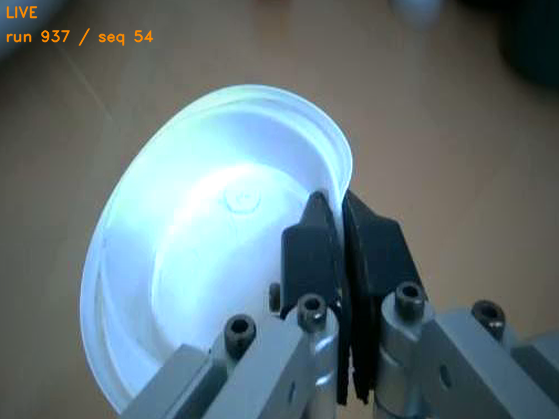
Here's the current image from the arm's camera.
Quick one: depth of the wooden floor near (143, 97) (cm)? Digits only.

40.1

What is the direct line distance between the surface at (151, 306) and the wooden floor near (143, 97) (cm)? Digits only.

29.8

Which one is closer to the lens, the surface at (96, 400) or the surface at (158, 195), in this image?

surface at (158, 195)

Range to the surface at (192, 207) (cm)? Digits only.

16.1

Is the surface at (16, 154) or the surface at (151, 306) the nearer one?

surface at (151, 306)

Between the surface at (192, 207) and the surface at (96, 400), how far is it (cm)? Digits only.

16.6

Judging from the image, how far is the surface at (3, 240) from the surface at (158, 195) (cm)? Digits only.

24.6

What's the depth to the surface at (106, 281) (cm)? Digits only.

14.4

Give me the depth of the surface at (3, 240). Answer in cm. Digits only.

31.6

